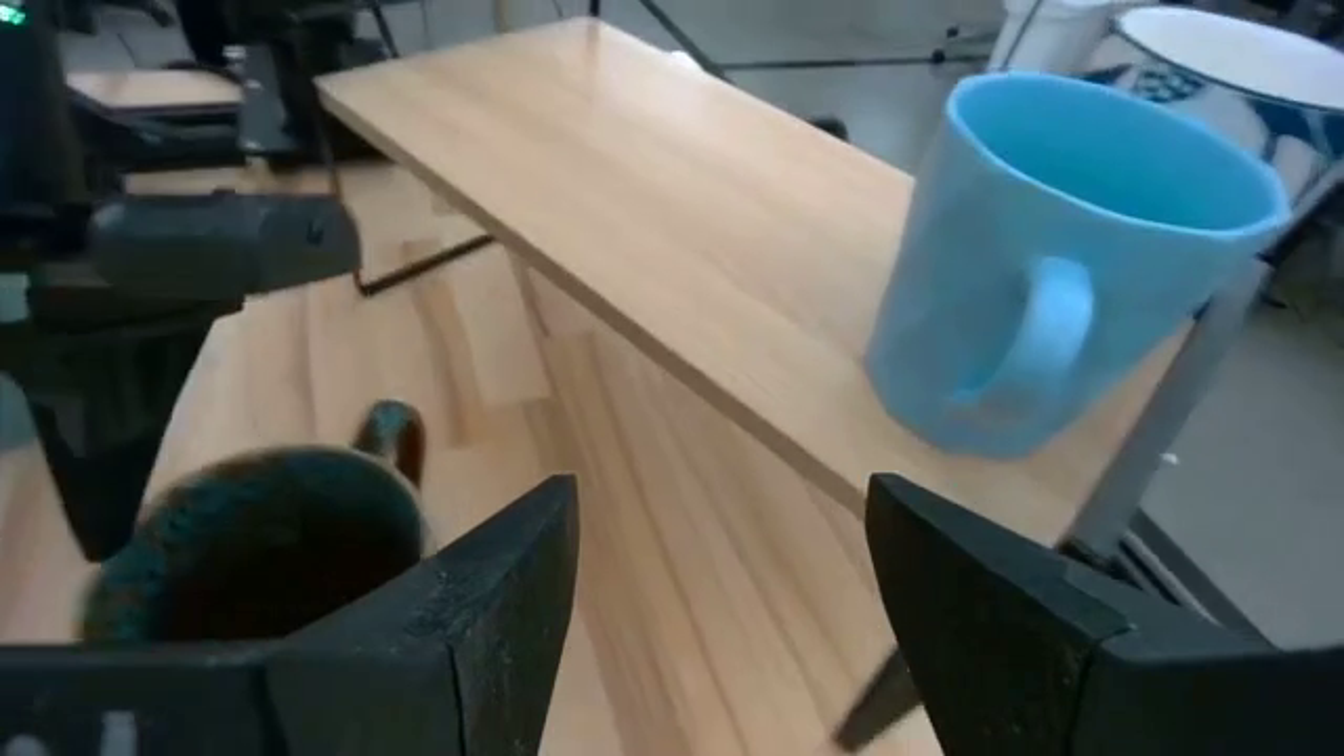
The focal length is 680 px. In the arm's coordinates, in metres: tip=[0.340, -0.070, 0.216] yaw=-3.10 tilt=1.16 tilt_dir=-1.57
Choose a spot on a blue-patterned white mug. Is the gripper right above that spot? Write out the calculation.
Blue-patterned white mug: at (1229, 70)
Going straight down, the gripper lands at: (673, 700)
Offset right in the image ~ 0.154 m
Offset up in the image ~ 0.145 m
Image right, in the arm's axes = (cos(yaw), sin(yaw)) = (cos(-3.10), sin(-3.10)) = (-0.999, -0.042)
Image up, in the arm's axes = (-sin(yaw), cos(yaw)) = (0.042, -0.999)
Move = offset right * image right + offset up * image up = 0.154 * (-0.999, -0.042) + 0.145 * (0.042, -0.999) = (-0.148, -0.151) m
Target = tip + move = (0.340, -0.070) + (-0.148, -0.151) = (0.192, -0.221) m
Length of the move = sqrt((-0.148)**2 + (-0.151)**2) = 0.211 m
Lined up (within 0.02 m)? 0.211 >= 0.02, so no
